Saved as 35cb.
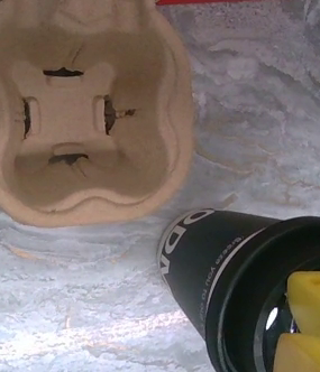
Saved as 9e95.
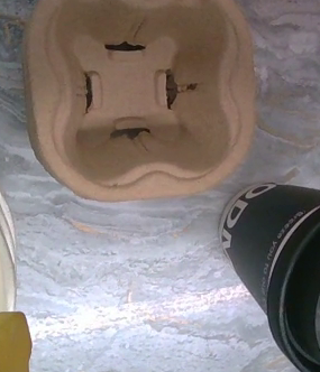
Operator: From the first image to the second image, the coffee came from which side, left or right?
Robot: left
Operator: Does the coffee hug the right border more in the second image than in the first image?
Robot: yes
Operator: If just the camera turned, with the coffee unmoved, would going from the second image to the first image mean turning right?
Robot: yes
